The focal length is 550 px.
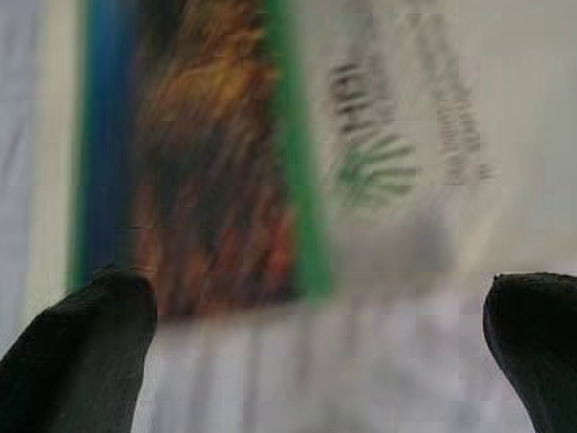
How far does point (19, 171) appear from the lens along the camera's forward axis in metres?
0.192

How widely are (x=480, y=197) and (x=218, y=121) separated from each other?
0.273 ft

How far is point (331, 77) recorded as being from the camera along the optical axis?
170 millimetres

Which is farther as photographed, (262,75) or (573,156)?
(262,75)

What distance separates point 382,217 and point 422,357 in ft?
0.126

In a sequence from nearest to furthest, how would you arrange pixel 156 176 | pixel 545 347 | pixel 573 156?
pixel 545 347, pixel 573 156, pixel 156 176

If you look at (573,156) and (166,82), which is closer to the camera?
(573,156)

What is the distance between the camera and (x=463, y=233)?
14.0 cm

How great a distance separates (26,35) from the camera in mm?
221

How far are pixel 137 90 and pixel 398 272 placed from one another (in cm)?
11.0

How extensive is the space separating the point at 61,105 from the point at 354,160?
11.2 cm

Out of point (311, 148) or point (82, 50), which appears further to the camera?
point (82, 50)

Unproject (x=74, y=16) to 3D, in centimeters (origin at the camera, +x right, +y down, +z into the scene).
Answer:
(-8.3, -7.7, 21.7)

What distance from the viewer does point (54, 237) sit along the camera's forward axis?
0.176 m

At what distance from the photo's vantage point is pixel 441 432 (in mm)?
125

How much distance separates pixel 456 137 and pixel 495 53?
29 mm

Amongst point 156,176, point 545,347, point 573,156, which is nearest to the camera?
point 545,347

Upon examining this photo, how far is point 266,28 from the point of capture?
0.606 feet

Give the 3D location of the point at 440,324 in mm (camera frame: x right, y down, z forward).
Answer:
(38, 27, 134)

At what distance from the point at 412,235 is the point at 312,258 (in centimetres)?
2.7

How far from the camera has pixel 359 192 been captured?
5.98 inches

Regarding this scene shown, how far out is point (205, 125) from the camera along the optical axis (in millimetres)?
176

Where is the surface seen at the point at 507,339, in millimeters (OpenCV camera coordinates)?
(39, 22, 95)
